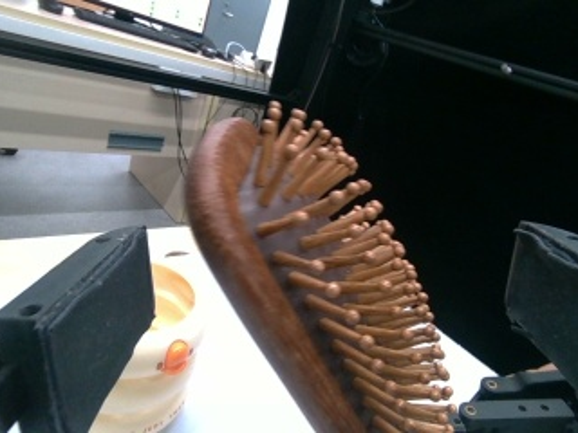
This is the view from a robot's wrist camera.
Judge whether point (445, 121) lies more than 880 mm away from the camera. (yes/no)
yes
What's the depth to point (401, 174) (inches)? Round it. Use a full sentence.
Seen from the camera, point (401, 174) lies at a depth of 56 in.
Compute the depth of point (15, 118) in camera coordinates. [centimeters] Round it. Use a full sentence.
The camera is separated from point (15, 118) by 121 cm.
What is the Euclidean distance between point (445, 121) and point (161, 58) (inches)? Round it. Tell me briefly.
Straight-line distance, point (445, 121) to point (161, 58): 39 in.
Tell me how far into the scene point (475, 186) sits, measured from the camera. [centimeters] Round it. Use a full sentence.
In this image, the depth of point (475, 186) is roughly 122 cm.
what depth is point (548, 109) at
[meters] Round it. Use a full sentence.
The z-distance from the camera to point (548, 109) is 1.04 m.
